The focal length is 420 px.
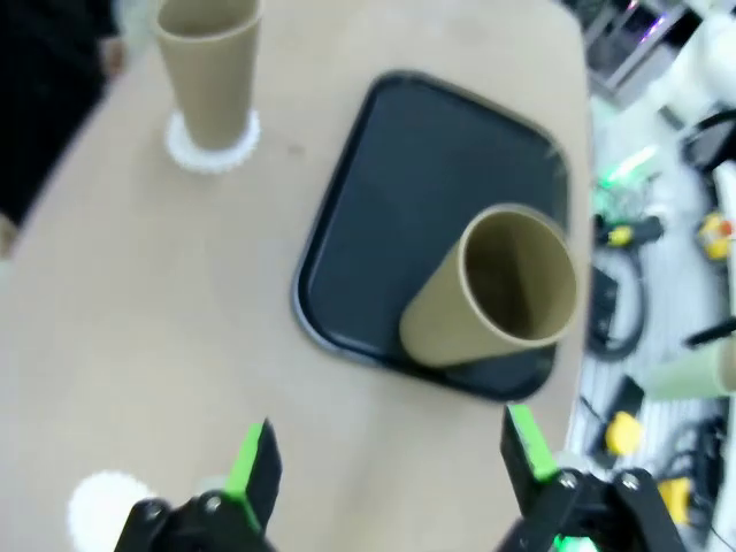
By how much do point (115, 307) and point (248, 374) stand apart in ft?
0.446

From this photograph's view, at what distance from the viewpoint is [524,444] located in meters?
0.111

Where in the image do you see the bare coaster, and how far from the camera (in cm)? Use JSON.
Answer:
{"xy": [108, 512], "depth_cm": 26.6}

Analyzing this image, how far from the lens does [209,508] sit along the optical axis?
87mm

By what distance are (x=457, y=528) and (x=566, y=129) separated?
1.672ft

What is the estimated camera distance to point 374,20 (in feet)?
1.618

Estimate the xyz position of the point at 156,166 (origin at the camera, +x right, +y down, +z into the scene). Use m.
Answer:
(-0.212, -0.116, 0.370)

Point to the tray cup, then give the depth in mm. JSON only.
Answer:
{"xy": [495, 298], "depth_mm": 327}

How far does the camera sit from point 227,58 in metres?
0.264

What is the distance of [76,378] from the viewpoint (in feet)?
0.970

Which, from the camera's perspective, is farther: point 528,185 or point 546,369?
point 528,185

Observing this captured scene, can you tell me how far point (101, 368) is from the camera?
0.304m

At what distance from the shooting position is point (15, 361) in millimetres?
283

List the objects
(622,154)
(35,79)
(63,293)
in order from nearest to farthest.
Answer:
1. (63,293)
2. (35,79)
3. (622,154)

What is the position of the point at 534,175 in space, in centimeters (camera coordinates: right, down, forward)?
(19.8, -12.9, 46.5)

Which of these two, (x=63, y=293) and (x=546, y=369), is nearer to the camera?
(x=63, y=293)

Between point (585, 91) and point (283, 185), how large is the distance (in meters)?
0.496

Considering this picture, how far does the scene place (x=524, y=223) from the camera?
0.831 feet

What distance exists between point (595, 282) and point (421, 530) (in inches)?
18.67
